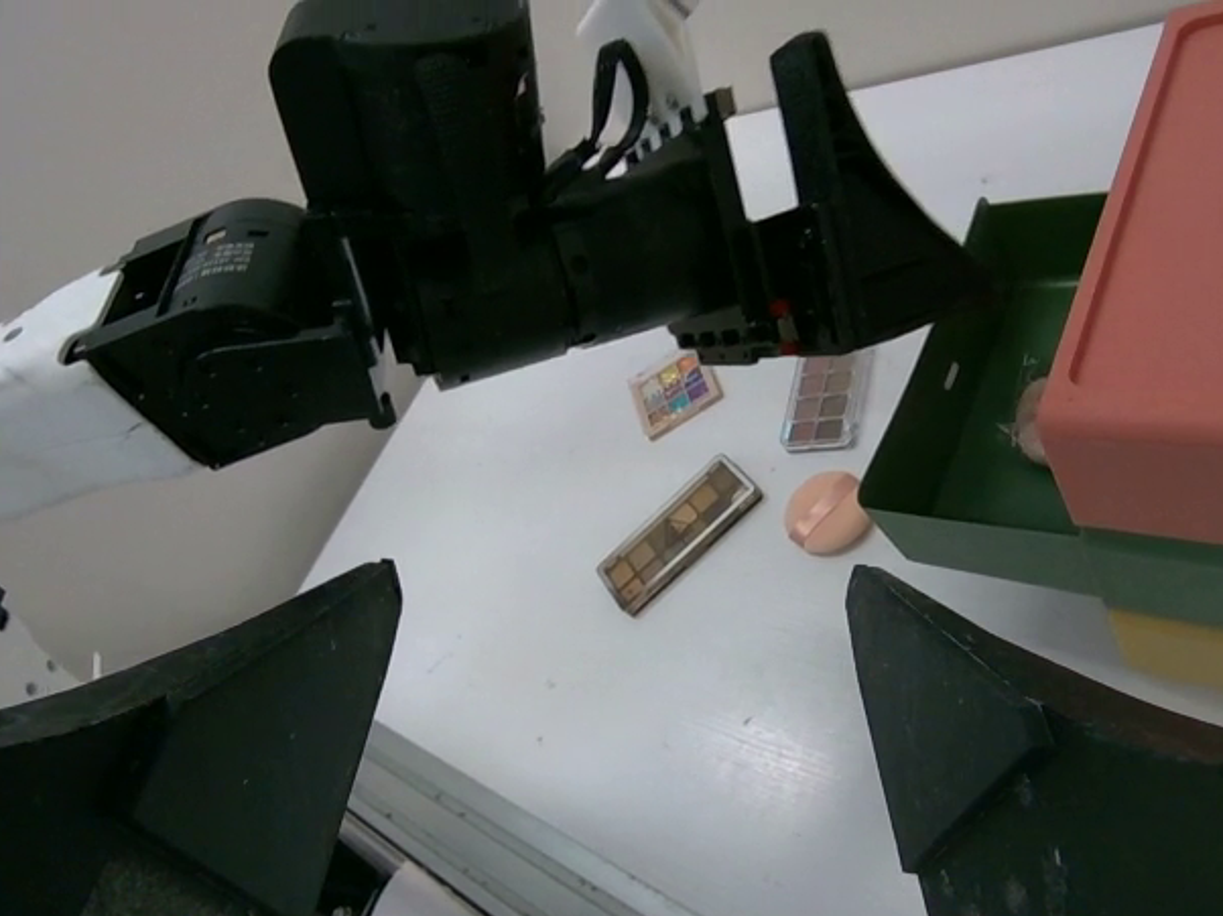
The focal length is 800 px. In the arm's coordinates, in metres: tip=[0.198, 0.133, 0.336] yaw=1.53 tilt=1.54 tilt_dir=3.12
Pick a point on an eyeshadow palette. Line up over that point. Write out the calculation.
Eyeshadow palette: pixel (705, 508)
Going straight down, the gripper lands at: (1021, 887)
Error right in the picture ≈ -0.147 m
Error up in the picture ≈ 0.261 m
Picture right, in the arm's axes = (cos(yaw), sin(yaw)) = (cos(1.53), sin(1.53)) = (0.041, 0.999)
Picture up, in the arm's axes = (-sin(yaw), cos(yaw)) = (-0.999, 0.041)
Move = error right · picture right + error up · picture up = -0.147 · (0.041, 0.999) + 0.261 · (-0.999, 0.041) = (-0.267, -0.136) m
Target = tip + move = (0.198, 0.133) + (-0.267, -0.136) = (-0.069, -0.003) m
Length of the move = √((-0.267)² + (-0.136)²) = 0.300 m
Lined up before moving (within 0.02 m)? 0.300 ≥ 0.02, so no
